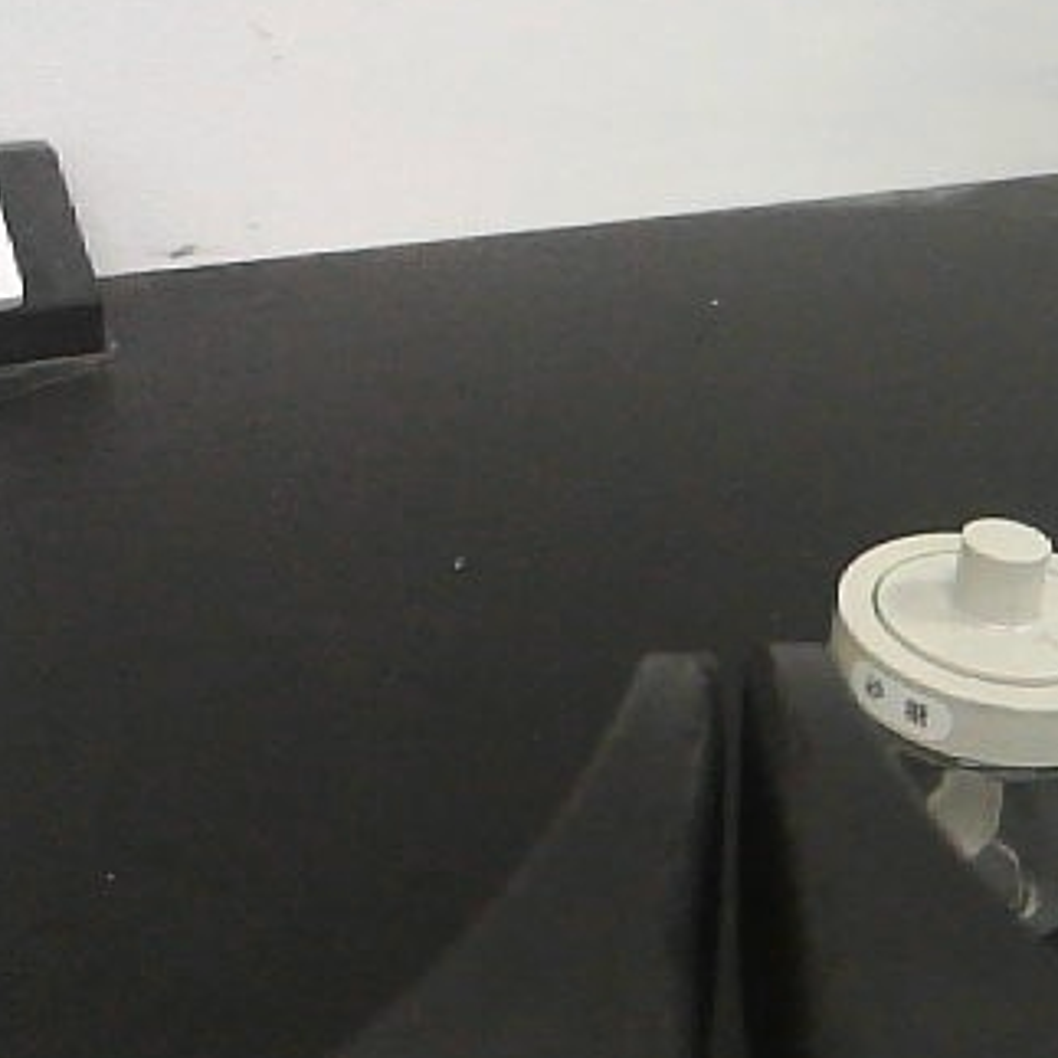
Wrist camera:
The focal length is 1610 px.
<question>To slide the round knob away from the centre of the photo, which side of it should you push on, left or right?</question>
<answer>Left.</answer>
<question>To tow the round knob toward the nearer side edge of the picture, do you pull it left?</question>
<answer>No.</answer>
